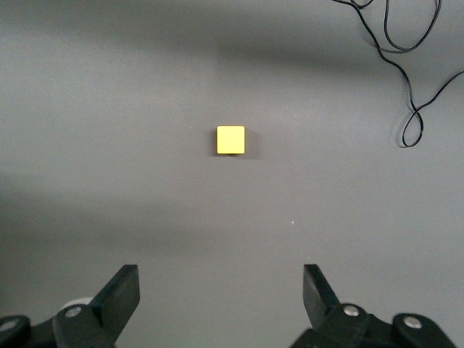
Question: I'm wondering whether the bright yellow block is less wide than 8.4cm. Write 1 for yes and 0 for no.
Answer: 1

